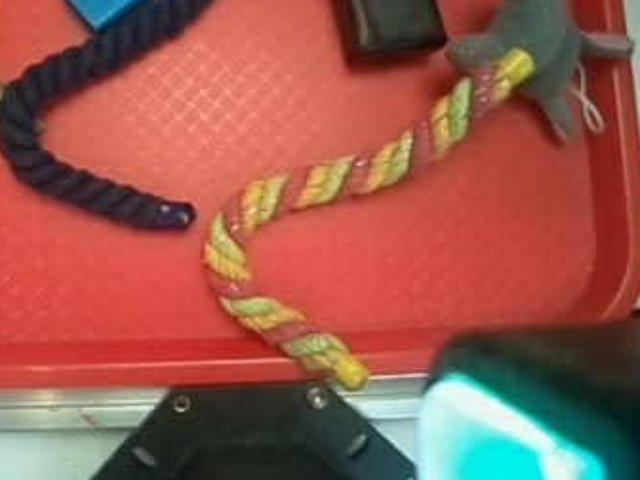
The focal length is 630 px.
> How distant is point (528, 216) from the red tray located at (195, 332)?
18.0 cm
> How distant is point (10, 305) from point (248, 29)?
18.2 cm
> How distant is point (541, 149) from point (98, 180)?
22.8 cm
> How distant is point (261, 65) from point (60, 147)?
10.9 cm
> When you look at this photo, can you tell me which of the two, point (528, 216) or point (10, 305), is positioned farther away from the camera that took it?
point (528, 216)
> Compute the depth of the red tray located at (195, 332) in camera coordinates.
30.6 cm
